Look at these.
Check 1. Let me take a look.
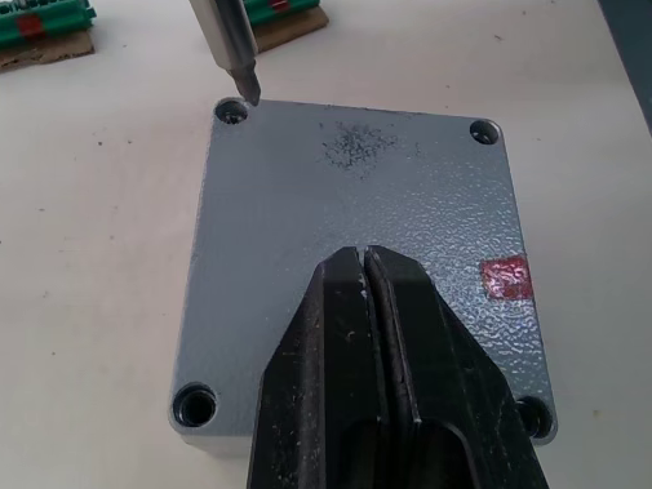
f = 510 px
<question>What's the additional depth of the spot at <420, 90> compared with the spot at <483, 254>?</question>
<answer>9.4 cm</answer>
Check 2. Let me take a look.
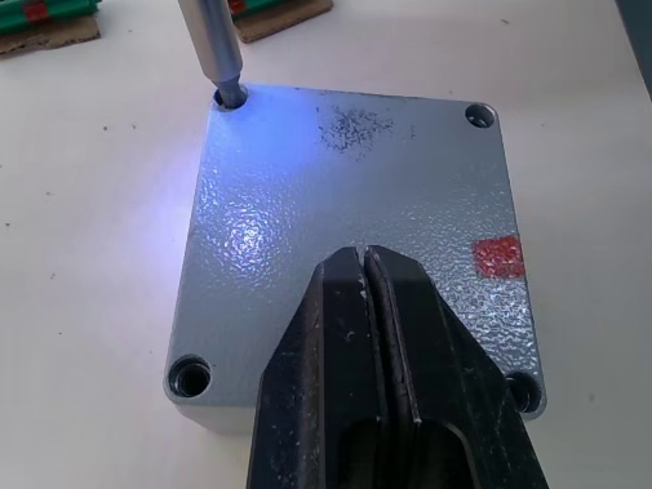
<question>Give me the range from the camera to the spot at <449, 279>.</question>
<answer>10.5 cm</answer>
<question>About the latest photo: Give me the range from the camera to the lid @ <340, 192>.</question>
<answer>11.1 cm</answer>
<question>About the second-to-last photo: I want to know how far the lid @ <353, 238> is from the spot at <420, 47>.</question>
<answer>14.0 cm</answer>
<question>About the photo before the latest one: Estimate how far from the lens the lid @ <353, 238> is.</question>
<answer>10.7 cm</answer>
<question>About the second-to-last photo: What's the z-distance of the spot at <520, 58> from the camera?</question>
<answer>22.1 cm</answer>
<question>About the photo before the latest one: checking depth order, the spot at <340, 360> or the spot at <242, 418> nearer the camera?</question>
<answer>the spot at <340, 360></answer>
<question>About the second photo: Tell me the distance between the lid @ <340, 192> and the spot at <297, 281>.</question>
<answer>2.2 cm</answer>
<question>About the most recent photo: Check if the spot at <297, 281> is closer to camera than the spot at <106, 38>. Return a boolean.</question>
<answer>true</answer>
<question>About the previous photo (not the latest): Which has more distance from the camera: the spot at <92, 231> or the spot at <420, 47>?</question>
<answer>the spot at <420, 47></answer>
